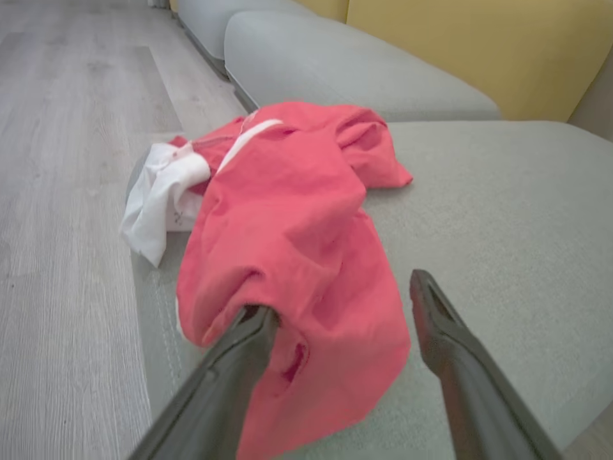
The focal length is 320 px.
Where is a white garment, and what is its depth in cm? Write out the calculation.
Pixel: (161, 202)
Edge pixels: (140, 253), (191, 146)
Size in the image = √((191 − 140)² + (253 − 146)²) = 119 px
Real size ≈ 10.4 cm
Distance = focal length × real size ÷ size in the image = 320 × 10.4 ÷ 119 = 28.0 cm
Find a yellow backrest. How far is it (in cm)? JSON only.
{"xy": [522, 46], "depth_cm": 99.7}
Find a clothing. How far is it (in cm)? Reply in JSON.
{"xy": [320, 155], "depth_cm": 21.1}
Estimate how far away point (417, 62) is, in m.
1.022
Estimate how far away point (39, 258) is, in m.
0.680
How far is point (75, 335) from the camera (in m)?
0.570
